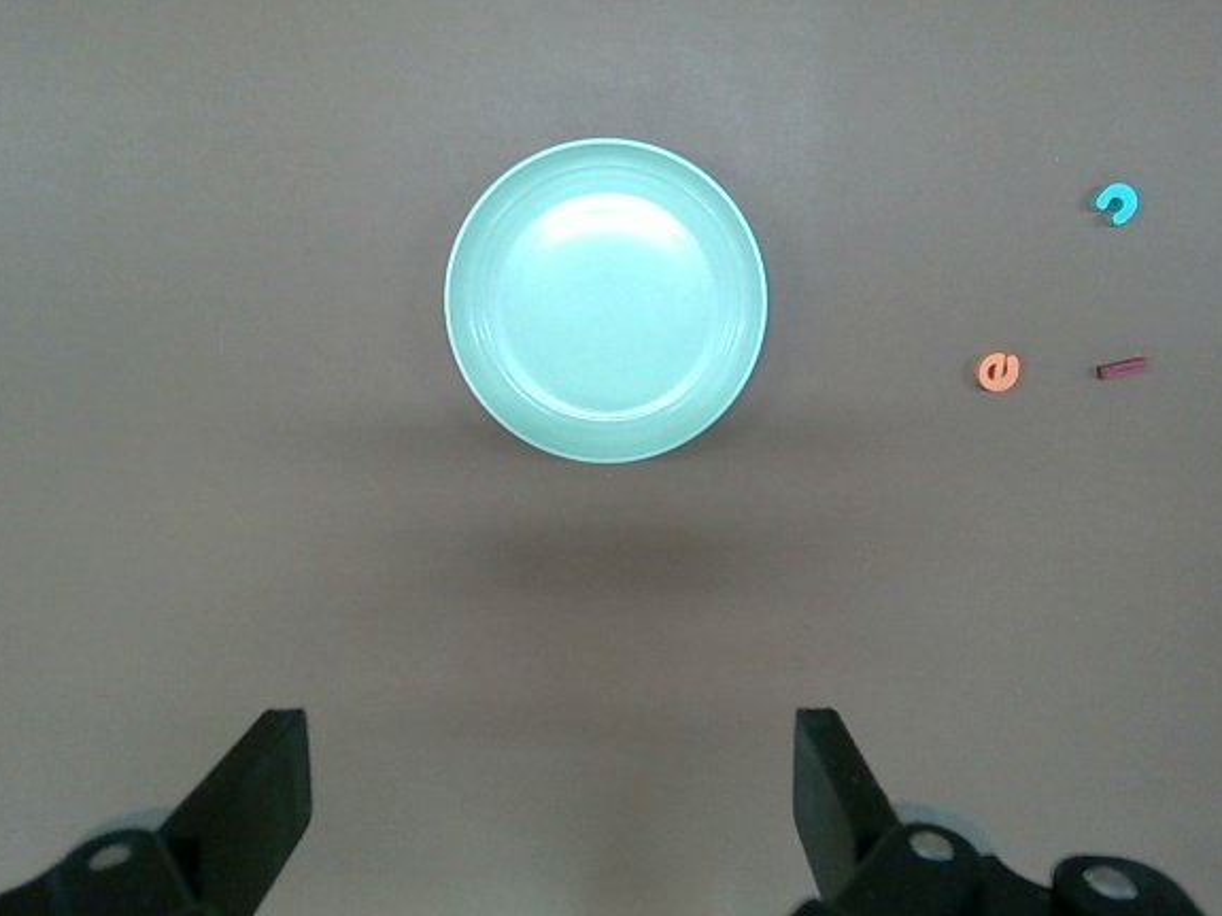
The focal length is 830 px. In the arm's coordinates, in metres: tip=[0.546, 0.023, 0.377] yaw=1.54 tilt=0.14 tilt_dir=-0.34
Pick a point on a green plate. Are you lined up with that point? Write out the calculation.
Green plate: at (606, 302)
Where the gripper would land: (614, 381)
Gap right in the picture ≈ -0.005 m
Gap up in the picture ≈ 0.050 m
Picture right, in the arm's axes = (cos(yaw), sin(yaw)) = (cos(1.54), sin(1.54)) = (0.031, 1.000)
Picture up, in the arm's axes = (-sin(yaw), cos(yaw)) = (-1.000, 0.031)
Move = gap right × picture right + gap up × picture up = -0.005 × (0.031, 1.000) + 0.050 × (-1.000, 0.031) = (-0.050, -0.003) m
Goal = tip + move = (0.546, 0.023) + (-0.050, -0.003) = (0.496, 0.020) m
Length of the move = √((-0.050)² + (-0.003)²) = 0.050 m
Lined up (within 0.02 m)? 0.050 ≥ 0.02, so no
